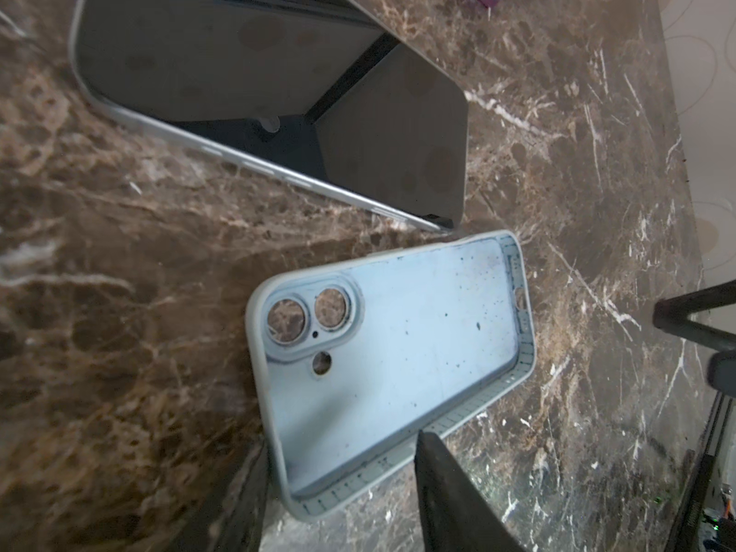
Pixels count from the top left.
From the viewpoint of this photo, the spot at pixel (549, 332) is 208 mm away.
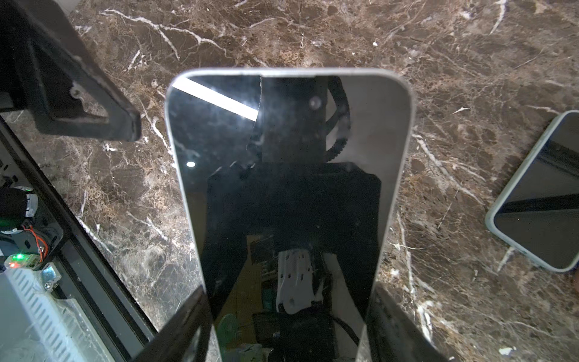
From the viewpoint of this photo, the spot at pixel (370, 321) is 89 mm away.
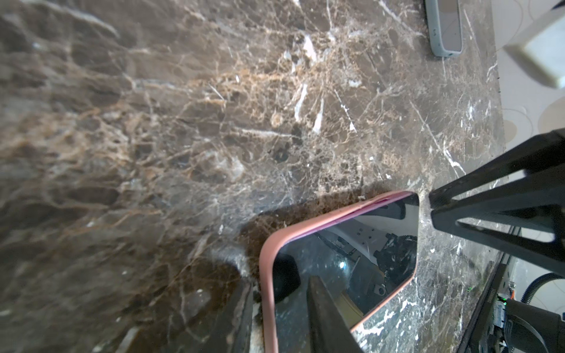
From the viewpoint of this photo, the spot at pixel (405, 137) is 191 mm away.
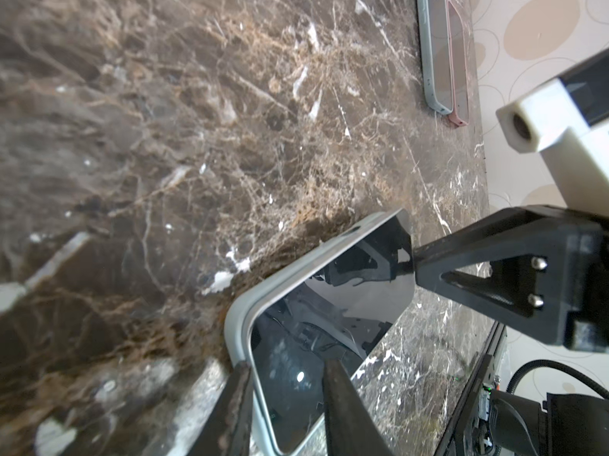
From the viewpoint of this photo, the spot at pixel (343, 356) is 143 mm away.
